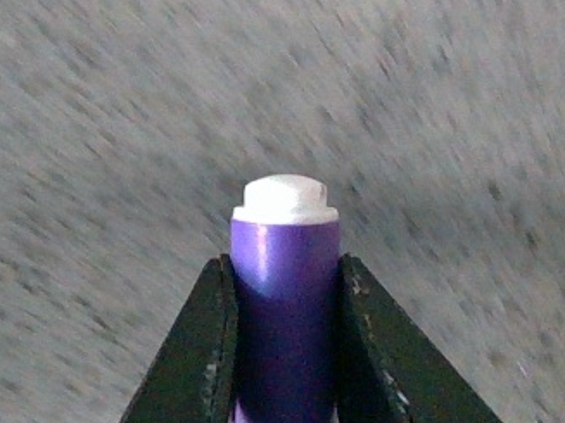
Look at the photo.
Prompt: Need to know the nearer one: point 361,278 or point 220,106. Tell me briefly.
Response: I'd say point 361,278.

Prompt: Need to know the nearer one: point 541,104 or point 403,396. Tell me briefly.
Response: I'd say point 403,396.

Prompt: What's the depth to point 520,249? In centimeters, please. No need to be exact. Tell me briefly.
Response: Its depth is about 13 cm.

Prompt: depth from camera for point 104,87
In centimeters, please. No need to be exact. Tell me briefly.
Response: It's about 14 cm away.

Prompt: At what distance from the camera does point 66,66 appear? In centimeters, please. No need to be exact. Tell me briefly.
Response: It's roughly 14 cm from the lens.

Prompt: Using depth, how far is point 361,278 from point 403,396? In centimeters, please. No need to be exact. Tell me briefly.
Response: Somewhere around 2 cm.

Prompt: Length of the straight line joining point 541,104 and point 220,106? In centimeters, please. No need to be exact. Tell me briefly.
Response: Straight line: 6 cm.

